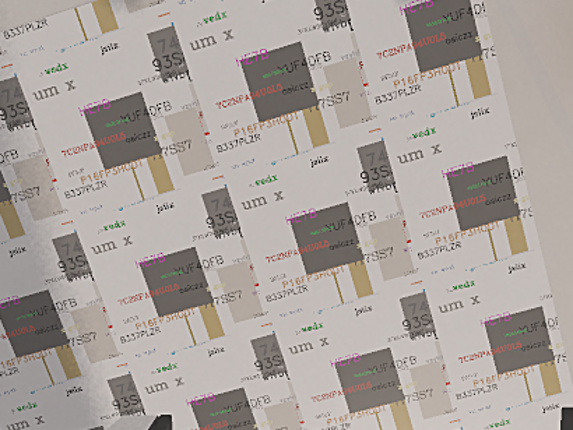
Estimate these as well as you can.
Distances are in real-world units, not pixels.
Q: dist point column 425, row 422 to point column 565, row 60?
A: 13.4 centimetres
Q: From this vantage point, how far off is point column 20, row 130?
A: 18.0 centimetres
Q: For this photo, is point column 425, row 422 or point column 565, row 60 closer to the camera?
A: point column 565, row 60
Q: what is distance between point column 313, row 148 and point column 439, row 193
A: 4.5 centimetres
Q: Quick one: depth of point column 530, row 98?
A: 17.0 centimetres
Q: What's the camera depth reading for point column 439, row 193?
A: 17.7 centimetres
